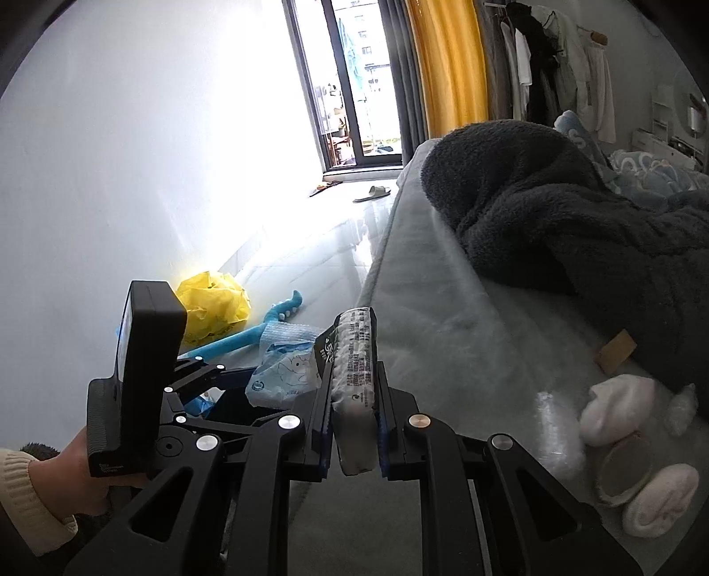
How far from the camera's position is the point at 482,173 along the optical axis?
0.267 m

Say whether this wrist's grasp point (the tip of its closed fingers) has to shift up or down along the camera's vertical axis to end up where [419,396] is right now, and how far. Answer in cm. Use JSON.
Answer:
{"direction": "down", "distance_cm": 3.7}

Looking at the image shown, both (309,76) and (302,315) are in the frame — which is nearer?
(302,315)

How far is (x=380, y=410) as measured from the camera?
0.288 ft

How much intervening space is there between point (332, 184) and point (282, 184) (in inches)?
23.21

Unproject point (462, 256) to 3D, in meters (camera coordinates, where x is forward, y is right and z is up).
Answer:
(0.307, 0.130, 0.051)

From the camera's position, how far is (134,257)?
731 millimetres

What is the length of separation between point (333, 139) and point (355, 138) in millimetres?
241

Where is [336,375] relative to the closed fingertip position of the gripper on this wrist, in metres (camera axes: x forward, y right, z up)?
(-0.027, -0.008, 0.007)

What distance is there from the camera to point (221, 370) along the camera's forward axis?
214 millimetres

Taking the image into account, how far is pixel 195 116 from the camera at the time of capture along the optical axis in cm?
86.5

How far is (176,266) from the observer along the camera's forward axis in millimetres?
933

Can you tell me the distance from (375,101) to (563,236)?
7.186ft

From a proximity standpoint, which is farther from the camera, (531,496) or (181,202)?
(181,202)

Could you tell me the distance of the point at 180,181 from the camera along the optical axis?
2.904 feet

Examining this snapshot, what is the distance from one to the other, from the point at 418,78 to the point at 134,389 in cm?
192.3

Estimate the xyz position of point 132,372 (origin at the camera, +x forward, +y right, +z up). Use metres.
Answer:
(0.093, -0.104, -0.035)

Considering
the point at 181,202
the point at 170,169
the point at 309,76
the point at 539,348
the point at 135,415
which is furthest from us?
the point at 309,76

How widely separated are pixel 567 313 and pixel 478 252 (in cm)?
12.5

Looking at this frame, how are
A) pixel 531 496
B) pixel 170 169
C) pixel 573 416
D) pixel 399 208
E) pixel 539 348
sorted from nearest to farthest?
pixel 531 496 < pixel 573 416 < pixel 539 348 < pixel 399 208 < pixel 170 169

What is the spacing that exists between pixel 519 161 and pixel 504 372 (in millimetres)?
230

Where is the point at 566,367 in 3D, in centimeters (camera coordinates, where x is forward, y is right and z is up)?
(18.4, 19.1, -6.2)

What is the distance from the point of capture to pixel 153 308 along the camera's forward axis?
3.91 inches

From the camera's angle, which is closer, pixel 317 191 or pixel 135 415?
pixel 135 415

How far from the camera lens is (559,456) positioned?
108 mm

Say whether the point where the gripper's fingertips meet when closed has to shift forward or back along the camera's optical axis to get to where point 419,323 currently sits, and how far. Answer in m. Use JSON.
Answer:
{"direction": "forward", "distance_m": 0.120}

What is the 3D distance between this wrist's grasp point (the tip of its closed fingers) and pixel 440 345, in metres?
0.121
